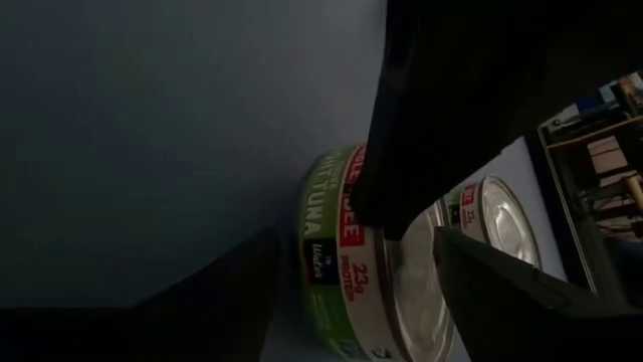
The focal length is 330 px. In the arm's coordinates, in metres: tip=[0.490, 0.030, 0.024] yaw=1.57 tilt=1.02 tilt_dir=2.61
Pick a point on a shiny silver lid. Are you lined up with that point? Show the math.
Shiny silver lid: pixel (420, 285)
Going straight down, the gripper lands at: (301, 256)
Offset right in the picture ≈ 0.018 m
Offset up in the picture ≈ -0.014 m
Picture right, in the arm's axes = (cos(yaw), sin(yaw)) = (cos(1.57), sin(1.57)) = (0.001, 1.000)
Picture up, in the arm's axes = (-sin(yaw), cos(yaw)) = (-1.000, 0.001)
Move = offset right · picture right + offset up · picture up = 0.018 · (0.001, 1.000) + (-0.014) · (-1.000, 0.001) = (0.014, 0.018) m
Target = tip + move = (0.490, 0.030) + (0.014, 0.018) = (0.504, 0.048) m
Length of the move = √(0.014² + 0.018²) = 0.023 m
Lined up (within 0.02 m)? 0.023 ≥ 0.02, so no
